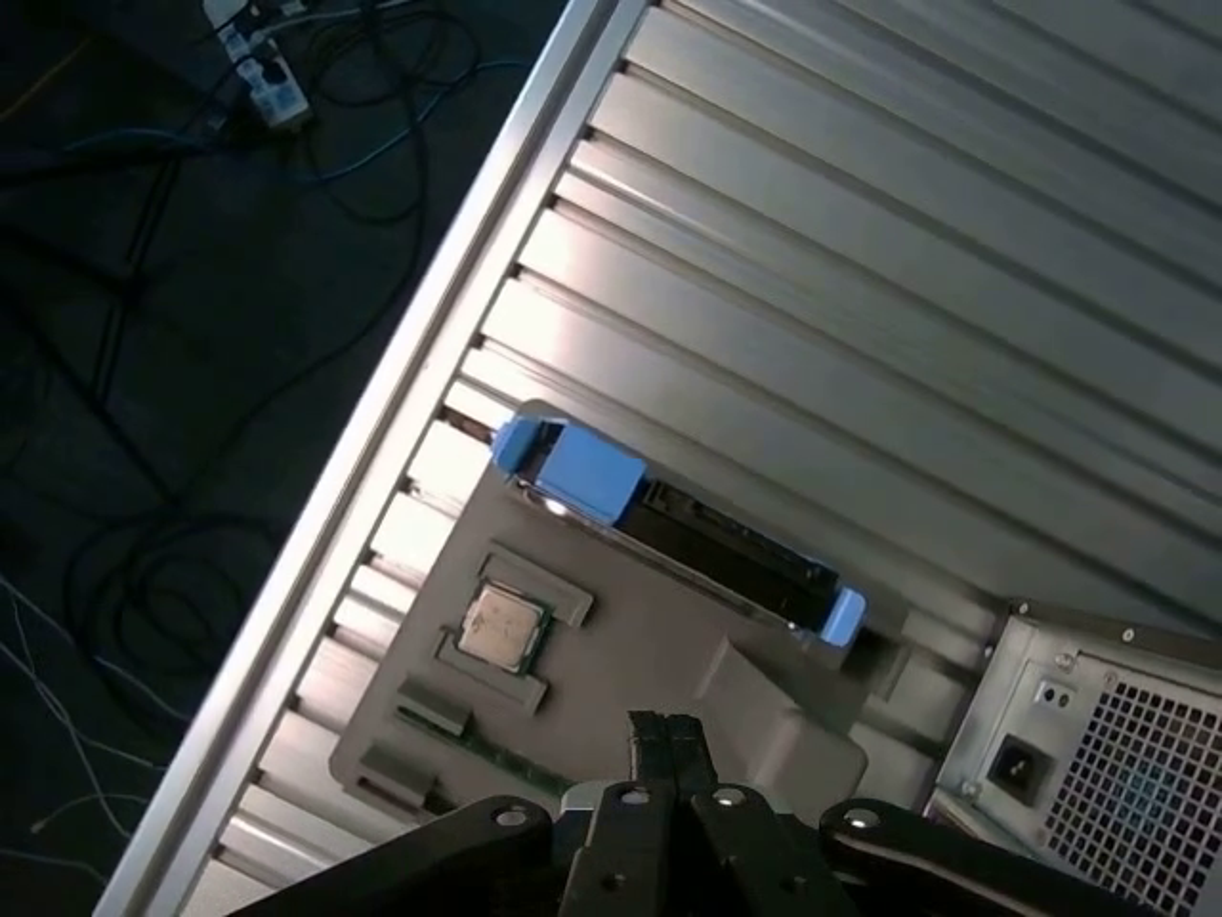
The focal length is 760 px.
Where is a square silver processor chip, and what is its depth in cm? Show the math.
Pixel: (503, 621)
Edge pixels: (466, 612), (536, 643)
Size in the image = √((536 - 466)² + (643 - 612)²) = 77 px
True size ≈ 3.5 cm
Distance = focal length · true size / size in the image = 760 · 3.5 / 77 = 34.5 cm
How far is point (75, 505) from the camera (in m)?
1.171
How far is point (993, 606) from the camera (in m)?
0.379
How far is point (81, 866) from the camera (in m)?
1.161
